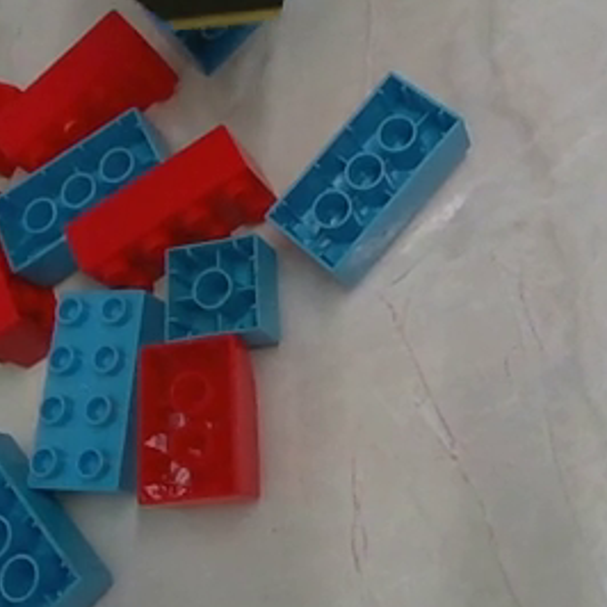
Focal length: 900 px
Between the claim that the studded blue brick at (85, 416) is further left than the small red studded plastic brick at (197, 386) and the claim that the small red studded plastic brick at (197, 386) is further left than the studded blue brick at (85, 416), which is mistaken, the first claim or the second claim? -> the second claim
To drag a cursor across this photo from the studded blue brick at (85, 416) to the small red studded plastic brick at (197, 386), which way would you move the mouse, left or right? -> right
